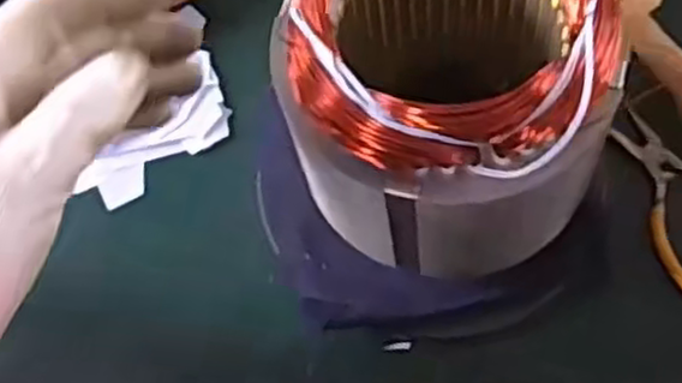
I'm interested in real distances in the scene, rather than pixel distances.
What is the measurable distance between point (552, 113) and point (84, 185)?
0.993 ft

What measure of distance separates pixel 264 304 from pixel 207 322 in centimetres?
3.6

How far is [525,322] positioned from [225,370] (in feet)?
0.563

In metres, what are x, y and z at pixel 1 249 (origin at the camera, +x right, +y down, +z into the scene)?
(-0.108, 0.018, 0.288)

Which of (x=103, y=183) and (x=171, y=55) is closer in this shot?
(x=171, y=55)

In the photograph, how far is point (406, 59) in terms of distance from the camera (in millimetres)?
487

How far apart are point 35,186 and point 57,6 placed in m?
0.068

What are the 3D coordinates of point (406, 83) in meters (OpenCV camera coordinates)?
(0.037, -0.062, 0.499)

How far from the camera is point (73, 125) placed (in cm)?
29.6

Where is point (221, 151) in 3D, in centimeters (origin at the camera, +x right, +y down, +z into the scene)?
(-7.3, -2.5, 54.4)

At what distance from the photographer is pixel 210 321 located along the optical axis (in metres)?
0.521

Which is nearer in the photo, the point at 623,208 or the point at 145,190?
the point at 623,208

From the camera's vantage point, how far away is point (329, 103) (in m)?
0.368

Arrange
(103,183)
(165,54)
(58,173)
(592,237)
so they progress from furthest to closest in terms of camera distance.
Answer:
(103,183) → (592,237) → (165,54) → (58,173)

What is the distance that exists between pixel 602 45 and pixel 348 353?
0.235 m

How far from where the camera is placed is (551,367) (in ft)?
1.648

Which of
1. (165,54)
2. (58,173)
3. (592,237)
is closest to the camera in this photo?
(58,173)

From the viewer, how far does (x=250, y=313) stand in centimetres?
51.6

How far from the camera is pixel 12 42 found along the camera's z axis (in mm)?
302

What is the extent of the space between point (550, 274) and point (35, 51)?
0.292m

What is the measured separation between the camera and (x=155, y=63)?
0.345m

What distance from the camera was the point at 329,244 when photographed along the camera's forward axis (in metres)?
0.490

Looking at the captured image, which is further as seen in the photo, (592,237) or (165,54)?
(592,237)
